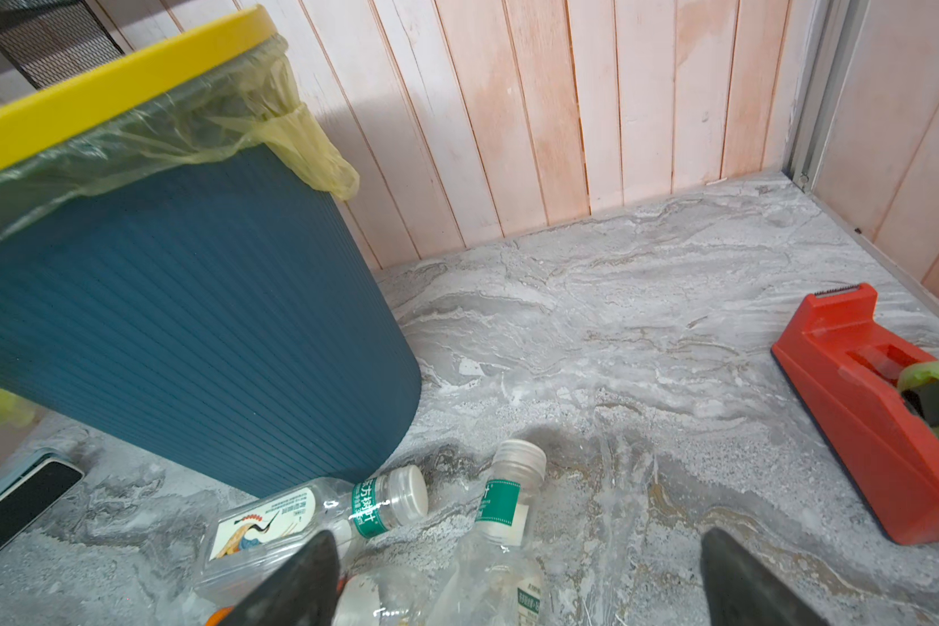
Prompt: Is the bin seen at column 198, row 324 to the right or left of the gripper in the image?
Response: Left

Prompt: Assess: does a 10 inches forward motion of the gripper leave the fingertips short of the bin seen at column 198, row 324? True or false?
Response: False

